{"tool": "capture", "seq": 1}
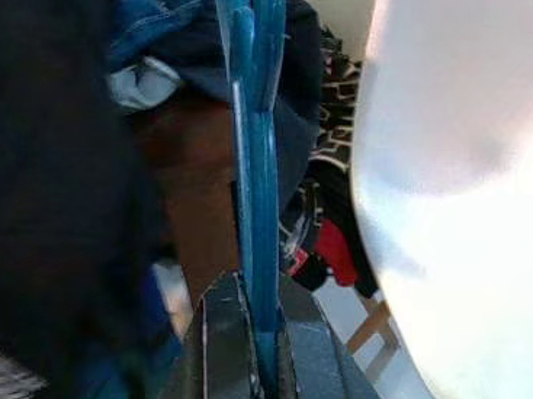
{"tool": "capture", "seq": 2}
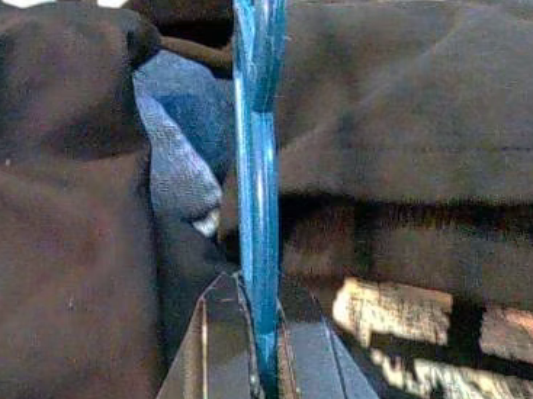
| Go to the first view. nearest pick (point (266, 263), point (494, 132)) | Point (266, 263). |
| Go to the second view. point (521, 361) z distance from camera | 13.0 centimeters. |
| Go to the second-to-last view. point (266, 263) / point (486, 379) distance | 55.1 centimeters. |
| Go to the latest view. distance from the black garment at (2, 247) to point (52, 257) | 1.5 centimeters. |
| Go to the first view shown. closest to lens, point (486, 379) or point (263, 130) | Point (263, 130). |
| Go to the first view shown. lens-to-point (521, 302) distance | 63.2 centimeters. |
